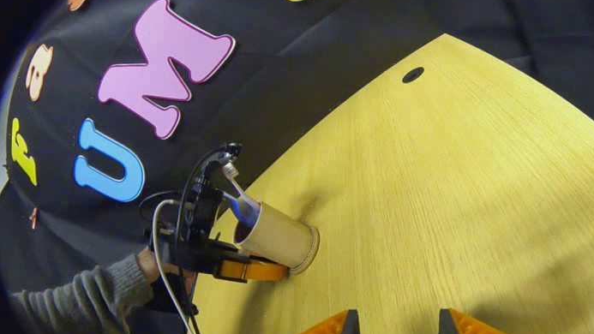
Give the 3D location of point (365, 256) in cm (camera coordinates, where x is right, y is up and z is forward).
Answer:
(7.5, -11.6, 29.3)

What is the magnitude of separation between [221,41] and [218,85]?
12.9 cm

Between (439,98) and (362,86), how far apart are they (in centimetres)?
32.1

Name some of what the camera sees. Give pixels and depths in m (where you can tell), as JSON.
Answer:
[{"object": "yellow wooden table", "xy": [486, 205], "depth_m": 0.198}, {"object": "grey sleeve", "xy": [82, 307]}, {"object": "cup", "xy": [279, 238], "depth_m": 0.375}]

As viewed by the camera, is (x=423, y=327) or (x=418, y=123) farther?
(x=418, y=123)

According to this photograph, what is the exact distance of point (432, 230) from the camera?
0.235m

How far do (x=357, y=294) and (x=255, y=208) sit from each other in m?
0.188

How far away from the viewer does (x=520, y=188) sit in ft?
0.579

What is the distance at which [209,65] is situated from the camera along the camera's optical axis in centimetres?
62.1

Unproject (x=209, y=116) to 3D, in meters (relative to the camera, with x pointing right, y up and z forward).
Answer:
(-0.246, 0.155, 0.723)

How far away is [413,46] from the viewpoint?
1.863 feet

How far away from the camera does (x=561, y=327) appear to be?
0.272 feet

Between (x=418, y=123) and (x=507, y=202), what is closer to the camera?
(x=507, y=202)

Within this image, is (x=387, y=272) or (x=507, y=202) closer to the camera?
(x=507, y=202)

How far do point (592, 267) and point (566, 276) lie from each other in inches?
0.86

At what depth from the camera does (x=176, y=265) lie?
312 millimetres

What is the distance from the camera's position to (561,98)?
0.589 ft

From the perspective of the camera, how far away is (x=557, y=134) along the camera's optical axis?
0.168 meters
